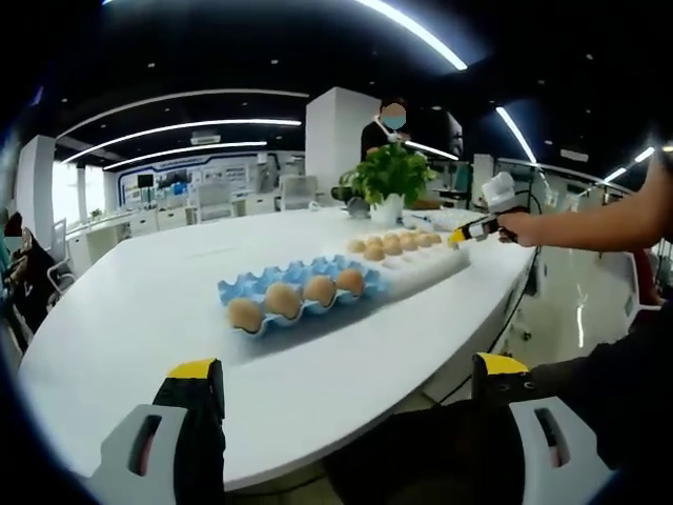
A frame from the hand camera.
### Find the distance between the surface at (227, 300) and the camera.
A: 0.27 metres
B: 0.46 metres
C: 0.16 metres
A: 0.27 metres

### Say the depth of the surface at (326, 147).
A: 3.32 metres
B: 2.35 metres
A: 3.32 metres

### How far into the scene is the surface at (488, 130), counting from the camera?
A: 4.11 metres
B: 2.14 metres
A: 4.11 metres

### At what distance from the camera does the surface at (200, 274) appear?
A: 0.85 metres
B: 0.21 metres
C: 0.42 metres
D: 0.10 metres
C: 0.42 metres

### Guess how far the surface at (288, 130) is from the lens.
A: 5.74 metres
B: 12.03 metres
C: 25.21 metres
A: 5.74 metres

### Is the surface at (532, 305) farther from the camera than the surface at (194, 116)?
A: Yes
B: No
B: No

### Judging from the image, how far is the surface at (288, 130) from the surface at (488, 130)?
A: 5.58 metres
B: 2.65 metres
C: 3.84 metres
A: 5.58 metres

